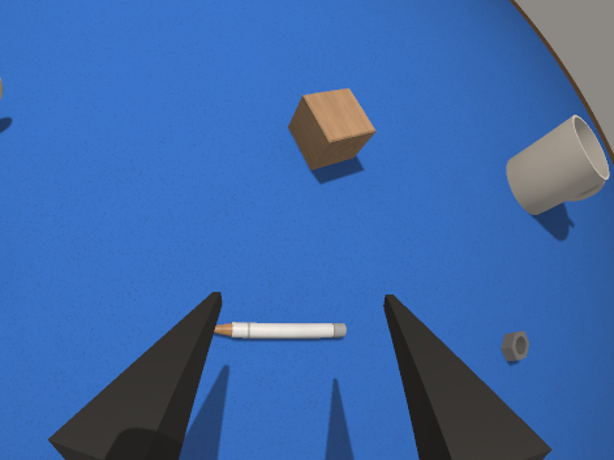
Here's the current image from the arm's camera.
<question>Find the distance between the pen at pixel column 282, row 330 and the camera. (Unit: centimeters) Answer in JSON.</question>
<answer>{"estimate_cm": 19.7}</answer>
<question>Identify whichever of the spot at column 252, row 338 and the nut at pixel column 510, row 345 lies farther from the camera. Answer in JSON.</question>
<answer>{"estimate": "nut at pixel column 510, row 345"}</answer>
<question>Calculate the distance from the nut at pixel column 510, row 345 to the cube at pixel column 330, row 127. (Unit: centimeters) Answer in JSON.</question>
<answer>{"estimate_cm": 24.1}</answer>
